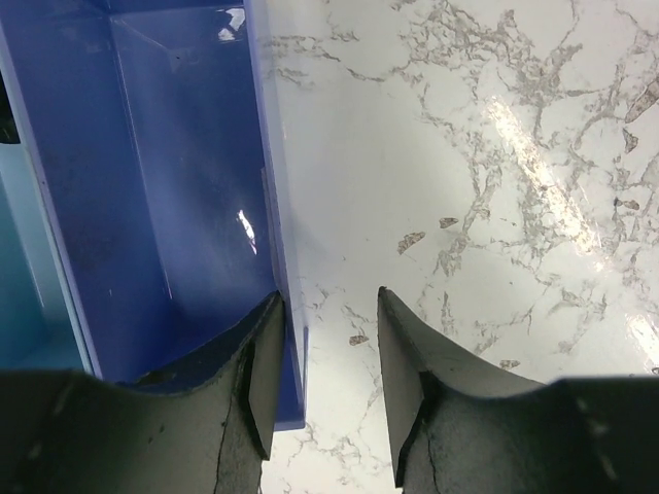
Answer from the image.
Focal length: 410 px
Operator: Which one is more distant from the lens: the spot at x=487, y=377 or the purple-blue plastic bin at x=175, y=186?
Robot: That would be the purple-blue plastic bin at x=175, y=186.
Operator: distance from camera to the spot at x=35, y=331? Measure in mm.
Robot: Approximately 222 mm.
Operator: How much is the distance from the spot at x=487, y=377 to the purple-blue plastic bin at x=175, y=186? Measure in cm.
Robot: Roughly 17.7 cm.
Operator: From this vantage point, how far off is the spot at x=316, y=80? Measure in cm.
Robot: Maybe 18.6 cm.
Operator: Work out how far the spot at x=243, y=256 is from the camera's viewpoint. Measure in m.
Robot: Its depth is about 0.211 m.
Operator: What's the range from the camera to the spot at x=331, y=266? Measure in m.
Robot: Its depth is about 0.211 m.
